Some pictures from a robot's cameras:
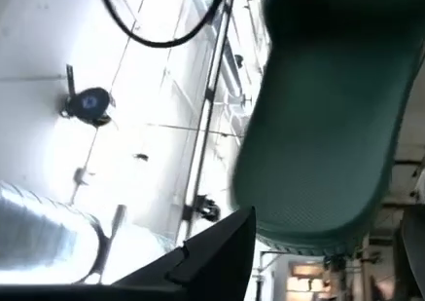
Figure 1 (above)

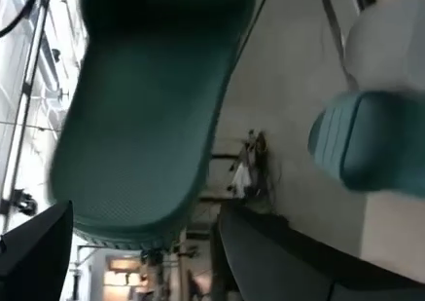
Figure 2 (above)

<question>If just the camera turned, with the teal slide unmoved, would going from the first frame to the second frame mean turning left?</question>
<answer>No</answer>
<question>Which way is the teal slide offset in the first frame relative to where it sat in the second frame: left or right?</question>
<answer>Right</answer>
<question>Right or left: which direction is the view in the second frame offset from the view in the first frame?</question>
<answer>Right</answer>
